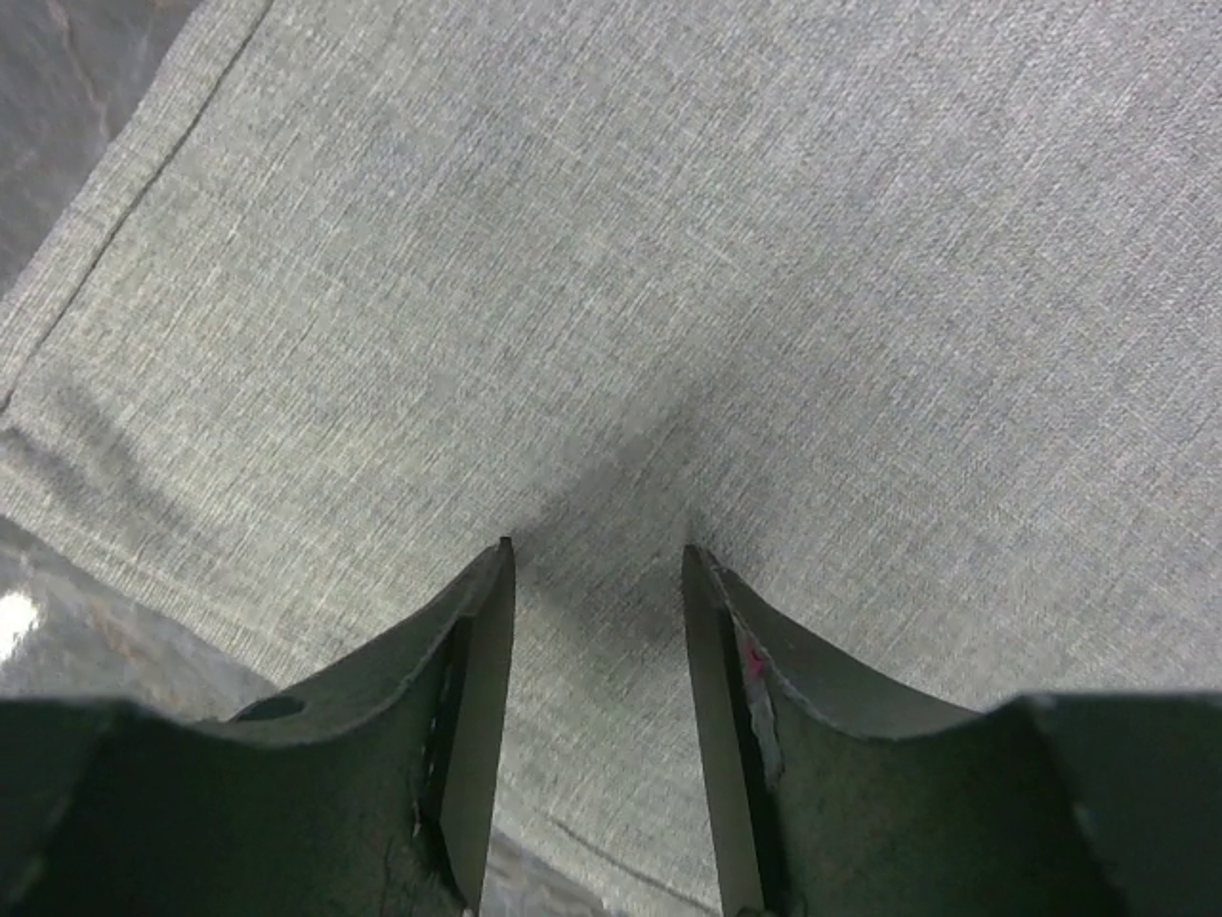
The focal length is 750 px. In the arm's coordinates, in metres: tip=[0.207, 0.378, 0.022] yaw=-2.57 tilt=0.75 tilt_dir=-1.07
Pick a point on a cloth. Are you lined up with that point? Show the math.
Cloth: at (833, 291)
Spot straight below the gripper: (596, 556)
Error right in the picture ≈ 0.048 m
Error up in the picture ≈ 0.055 m
Picture right, in the arm's axes = (cos(yaw), sin(yaw)) = (cos(-2.57), sin(-2.57)) = (-0.841, -0.541)
Picture up, in the arm's axes = (-sin(yaw), cos(yaw)) = (0.541, -0.841)
Move = error right * picture right + error up * picture up = 0.048 * (-0.841, -0.541) + 0.055 * (0.541, -0.841) = (-0.011, -0.072) m
Goal = tip + move = (0.207, 0.378) + (-0.011, -0.072) = (0.196, 0.306) m
Distance to move = sqrt((-0.011)^2 + (-0.072)^2) = 0.073 m
Lined up (within 0.02 m)? 0.073 >= 0.02, so no
